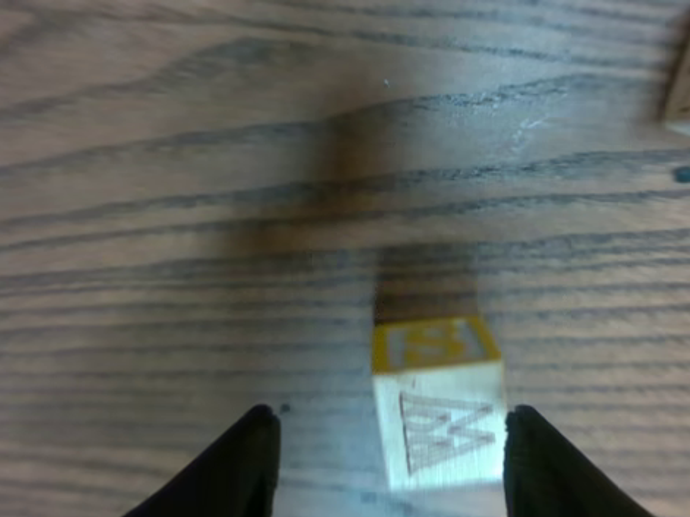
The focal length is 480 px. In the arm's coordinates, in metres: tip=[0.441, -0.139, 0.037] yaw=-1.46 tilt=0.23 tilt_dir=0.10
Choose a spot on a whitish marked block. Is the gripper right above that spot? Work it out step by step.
Whitish marked block: pixel (434, 356)
Where the gripper would land: (381, 429)
Gap right in the picture ≈ 0.010 m
Gap up in the picture ≈ 0.013 m
Picture right, in the arm's axes = (cos(yaw), sin(yaw)) = (cos(-1.46), sin(-1.46)) = (0.111, -0.994)
Picture up, in the arm's axes = (-sin(yaw), cos(yaw)) = (0.994, 0.111)
Move = gap right × picture right + gap up × picture up = 0.010 × (0.111, -0.994) + 0.013 × (0.994, 0.111) = (0.014, -0.008) m
New position = tip + move = (0.441, -0.139) + (0.014, -0.008) = (0.455, -0.147) m
Distance to move = √(0.014² + (-0.008)²) = 0.016 m
Lined up (within 0.02 m)? 0.016 < 0.02, so yes
